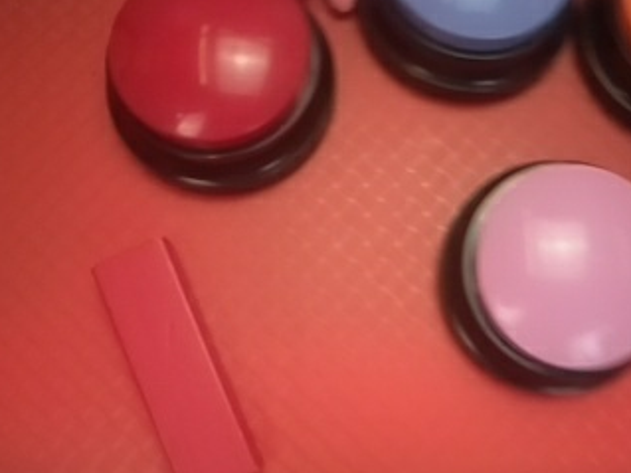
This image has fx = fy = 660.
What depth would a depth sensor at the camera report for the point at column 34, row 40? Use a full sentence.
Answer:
Looking through the camera, the point at column 34, row 40 is about 29.2 centimetres away.
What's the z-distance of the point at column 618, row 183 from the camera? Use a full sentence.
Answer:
From where the picture was taken, the point at column 618, row 183 is about 23.5 centimetres away.
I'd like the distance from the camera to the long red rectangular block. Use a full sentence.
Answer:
The z-distance from the camera to the long red rectangular block is 24.5 centimetres.
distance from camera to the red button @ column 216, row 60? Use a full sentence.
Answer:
The depth of the red button @ column 216, row 60 is 24.6 centimetres.
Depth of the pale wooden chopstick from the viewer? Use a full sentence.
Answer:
I don't see any pale wooden chopstick in this image.
